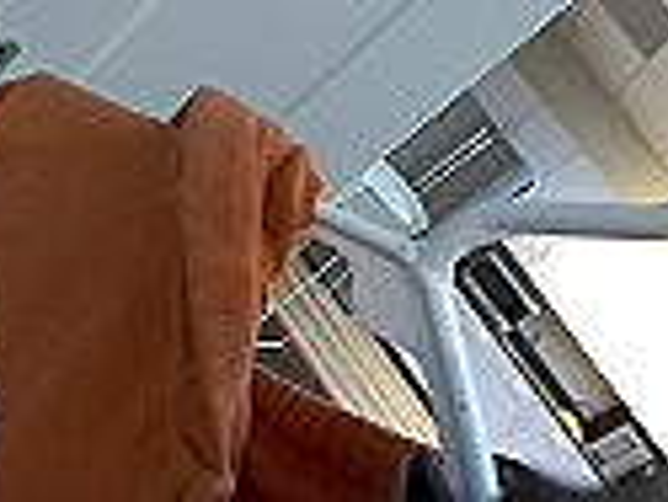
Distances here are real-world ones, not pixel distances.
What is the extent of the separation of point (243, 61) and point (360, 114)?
12.7 centimetres

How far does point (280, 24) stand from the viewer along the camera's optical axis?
0.47m

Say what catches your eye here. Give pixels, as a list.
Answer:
- hanger (451,392)

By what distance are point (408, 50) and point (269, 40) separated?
0.449ft

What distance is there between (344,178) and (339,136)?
45mm

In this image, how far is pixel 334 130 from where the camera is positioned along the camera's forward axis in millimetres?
508

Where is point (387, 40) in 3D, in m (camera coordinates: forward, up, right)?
(0.479, 0.210, 0.054)

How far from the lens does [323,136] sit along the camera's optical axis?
51.0 centimetres

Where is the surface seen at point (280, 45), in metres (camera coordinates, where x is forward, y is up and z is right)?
(0.480, 0.202, -0.052)

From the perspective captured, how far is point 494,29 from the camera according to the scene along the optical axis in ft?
1.52

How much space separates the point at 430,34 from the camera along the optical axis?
1.552 ft

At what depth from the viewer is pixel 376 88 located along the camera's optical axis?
49.0 cm

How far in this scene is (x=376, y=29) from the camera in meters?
0.48

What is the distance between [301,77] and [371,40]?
3.11 inches

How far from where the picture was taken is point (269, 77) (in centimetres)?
49.1
